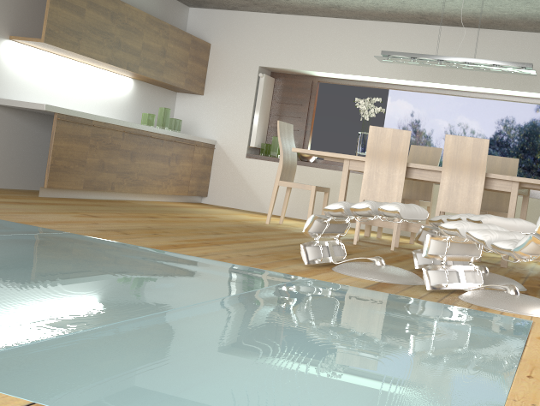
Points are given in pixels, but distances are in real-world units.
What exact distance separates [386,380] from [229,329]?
1.90ft

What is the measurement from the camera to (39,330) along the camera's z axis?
2.05 metres

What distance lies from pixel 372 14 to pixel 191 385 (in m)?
7.35

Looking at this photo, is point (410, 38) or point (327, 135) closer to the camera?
point (410, 38)

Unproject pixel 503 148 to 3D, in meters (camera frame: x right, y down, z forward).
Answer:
(2.72, -0.63, 8.66)

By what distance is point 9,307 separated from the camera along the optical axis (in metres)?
2.27

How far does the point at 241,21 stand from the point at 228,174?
1913 millimetres

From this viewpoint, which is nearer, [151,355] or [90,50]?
[151,355]

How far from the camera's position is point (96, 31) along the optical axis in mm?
7433

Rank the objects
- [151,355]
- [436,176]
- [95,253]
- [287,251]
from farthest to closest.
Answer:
[436,176], [287,251], [95,253], [151,355]

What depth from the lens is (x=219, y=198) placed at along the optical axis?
953cm

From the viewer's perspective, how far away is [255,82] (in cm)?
938

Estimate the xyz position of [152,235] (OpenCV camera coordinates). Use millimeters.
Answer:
(-734, 205, 4831)

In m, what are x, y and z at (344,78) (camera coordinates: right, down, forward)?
(0.92, -1.54, 9.28)

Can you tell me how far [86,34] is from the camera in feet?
24.0

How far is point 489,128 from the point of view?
872 cm

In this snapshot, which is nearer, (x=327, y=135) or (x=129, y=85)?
(x=129, y=85)

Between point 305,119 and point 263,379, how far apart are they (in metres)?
7.81

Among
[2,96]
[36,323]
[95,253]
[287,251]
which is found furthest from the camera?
[2,96]

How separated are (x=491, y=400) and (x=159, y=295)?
1311 millimetres

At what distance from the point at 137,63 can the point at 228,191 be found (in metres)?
2.09

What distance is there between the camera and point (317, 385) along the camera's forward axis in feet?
6.12

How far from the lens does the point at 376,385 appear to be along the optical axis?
194 centimetres
